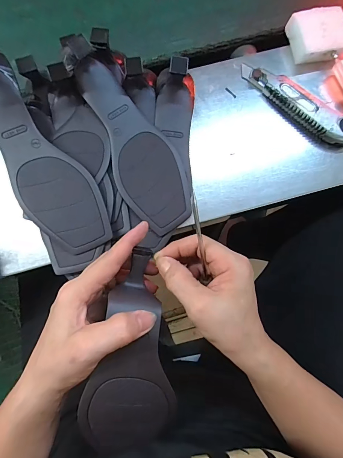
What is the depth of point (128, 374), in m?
0.233
